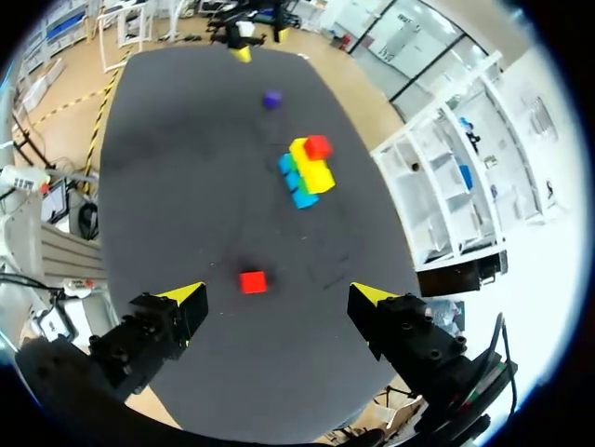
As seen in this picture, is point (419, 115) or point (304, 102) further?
point (419, 115)

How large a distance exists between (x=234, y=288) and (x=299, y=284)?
0.11 metres

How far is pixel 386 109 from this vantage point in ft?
8.23

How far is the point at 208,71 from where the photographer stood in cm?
40.2

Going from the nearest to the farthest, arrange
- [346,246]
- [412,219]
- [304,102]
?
[346,246] < [304,102] < [412,219]

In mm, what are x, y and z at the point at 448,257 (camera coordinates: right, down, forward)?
(1442, 359, 1244)

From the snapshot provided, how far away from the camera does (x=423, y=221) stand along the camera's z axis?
138.1cm

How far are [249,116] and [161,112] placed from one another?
20.3 centimetres

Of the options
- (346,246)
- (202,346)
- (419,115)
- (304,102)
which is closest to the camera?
(202,346)

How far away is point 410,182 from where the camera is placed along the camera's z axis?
1.67m

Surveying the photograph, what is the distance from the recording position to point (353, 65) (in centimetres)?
273.2

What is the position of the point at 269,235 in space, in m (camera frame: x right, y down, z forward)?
(-0.025, 0.032, 0.333)

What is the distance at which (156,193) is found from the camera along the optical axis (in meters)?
0.28

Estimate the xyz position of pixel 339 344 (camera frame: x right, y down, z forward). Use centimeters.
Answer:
(11.0, 25.2, 31.8)

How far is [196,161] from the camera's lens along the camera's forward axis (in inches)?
12.61

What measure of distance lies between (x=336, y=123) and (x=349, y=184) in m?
0.21

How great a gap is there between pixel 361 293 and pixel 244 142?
14.16 inches

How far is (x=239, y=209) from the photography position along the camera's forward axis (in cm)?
32.5

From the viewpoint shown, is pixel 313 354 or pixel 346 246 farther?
pixel 346 246

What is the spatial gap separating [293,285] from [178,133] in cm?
35.7

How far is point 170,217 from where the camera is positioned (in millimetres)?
275

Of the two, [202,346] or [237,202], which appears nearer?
[202,346]

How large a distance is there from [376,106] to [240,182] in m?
2.96
